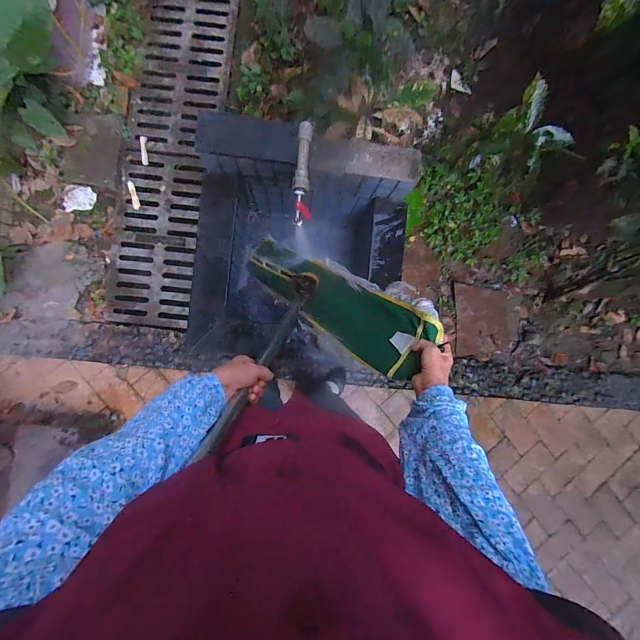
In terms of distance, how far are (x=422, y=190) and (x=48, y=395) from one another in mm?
1643

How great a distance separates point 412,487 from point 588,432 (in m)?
1.424

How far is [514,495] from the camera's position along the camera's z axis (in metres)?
1.297

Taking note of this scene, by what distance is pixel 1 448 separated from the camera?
1.096 m

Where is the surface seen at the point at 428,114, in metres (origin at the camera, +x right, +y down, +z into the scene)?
(0.445, -0.847, 1.324)

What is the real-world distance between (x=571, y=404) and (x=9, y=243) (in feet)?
7.523

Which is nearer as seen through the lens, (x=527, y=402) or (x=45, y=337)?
(x=45, y=337)

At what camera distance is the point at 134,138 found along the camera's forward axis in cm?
126.8

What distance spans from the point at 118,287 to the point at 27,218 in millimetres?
395

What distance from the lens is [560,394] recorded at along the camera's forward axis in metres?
1.385

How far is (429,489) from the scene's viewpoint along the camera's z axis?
0.383 m

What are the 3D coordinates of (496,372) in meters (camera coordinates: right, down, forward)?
(0.761, 0.225, 1.388)

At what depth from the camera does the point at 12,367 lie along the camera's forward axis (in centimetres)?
117.1

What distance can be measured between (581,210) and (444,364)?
4.248 feet

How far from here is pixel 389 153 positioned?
87.7 cm

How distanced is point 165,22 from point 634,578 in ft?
9.874

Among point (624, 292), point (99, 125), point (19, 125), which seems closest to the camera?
point (19, 125)

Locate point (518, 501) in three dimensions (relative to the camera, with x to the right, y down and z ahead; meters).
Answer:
(0.808, 0.739, 1.309)

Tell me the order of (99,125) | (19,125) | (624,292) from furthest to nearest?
(624,292), (99,125), (19,125)

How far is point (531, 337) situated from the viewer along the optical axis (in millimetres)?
1409

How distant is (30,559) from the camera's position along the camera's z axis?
0.235 meters
